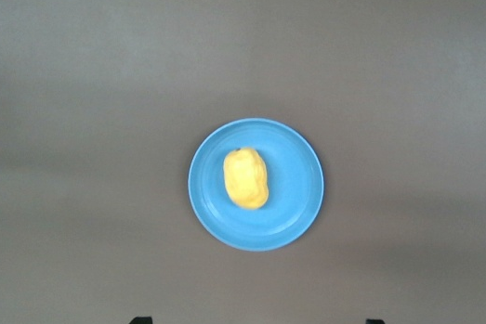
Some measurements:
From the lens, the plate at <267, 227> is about 55.8 cm away.
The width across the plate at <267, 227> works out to 20.0 cm.
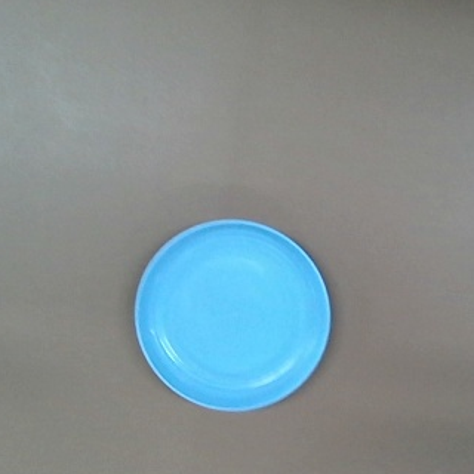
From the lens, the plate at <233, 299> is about 60.0 cm away.
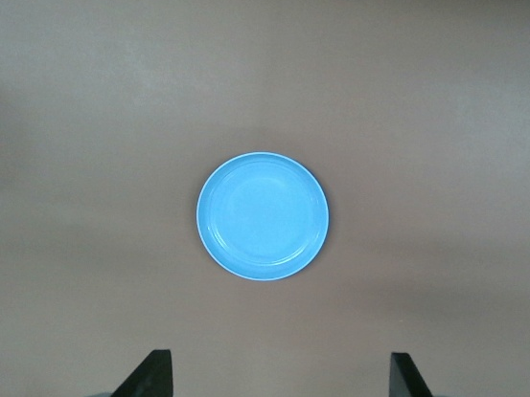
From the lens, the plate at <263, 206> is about 57.2 cm away.
